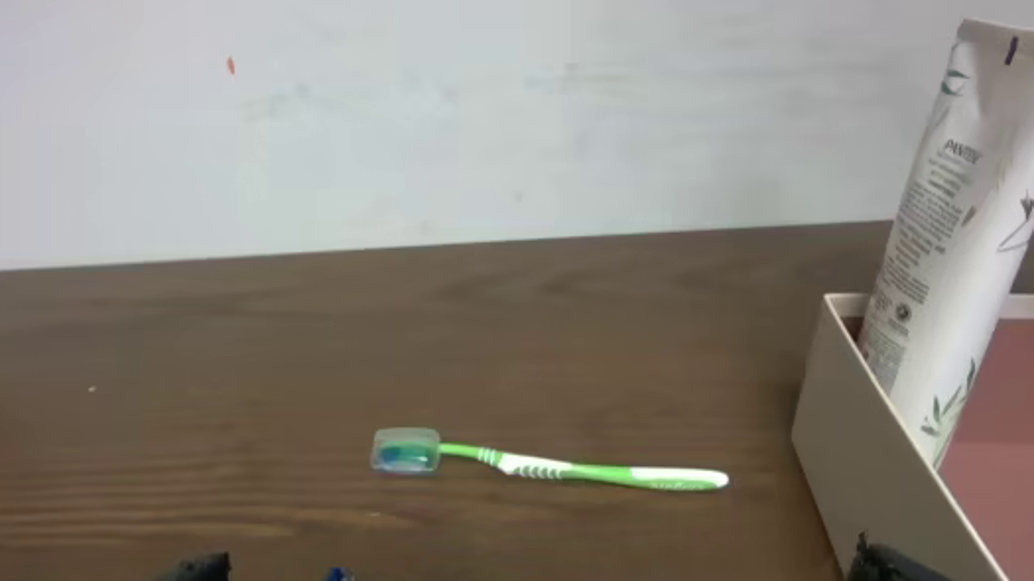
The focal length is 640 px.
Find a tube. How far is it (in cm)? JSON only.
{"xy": [1019, 75], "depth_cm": 21.6}
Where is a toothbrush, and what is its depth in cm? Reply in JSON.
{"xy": [410, 450], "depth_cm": 34.9}
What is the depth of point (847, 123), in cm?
56.6
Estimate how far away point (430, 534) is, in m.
0.31
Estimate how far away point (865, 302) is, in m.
0.31
